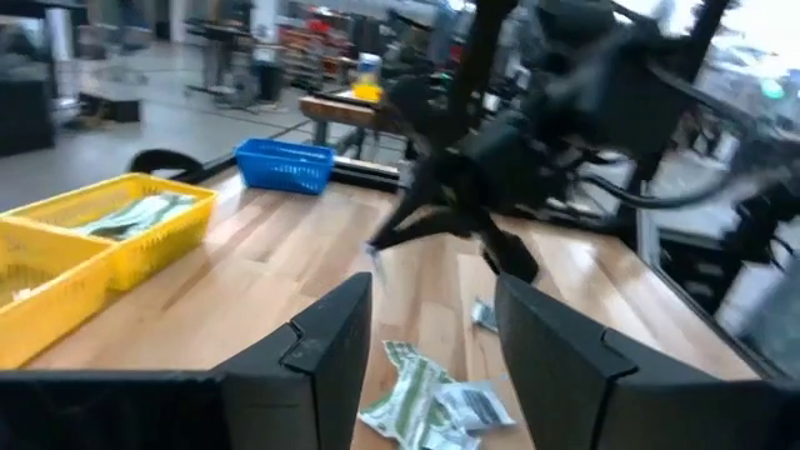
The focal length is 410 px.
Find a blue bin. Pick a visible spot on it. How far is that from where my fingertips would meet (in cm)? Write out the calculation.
Where the fingertips would meet: pixel (440, 300), depth ≈ 11.0 cm
Blue bin: pixel (281, 166), depth ≈ 65.4 cm
Forward = object depth - fingertip depth = 65.4 - 11.0 = 54.4 cm
Right of the fingertips ≈ -20.5 cm
Down from the fingertips ≈ -12.1 cm
Total distance = √(forward² + right² + down²) = √(54.4² + (-20.5)² + (-12.1)²) = 59.4 cm
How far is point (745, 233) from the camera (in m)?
0.724
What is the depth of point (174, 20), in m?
4.082
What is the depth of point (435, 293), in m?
0.462
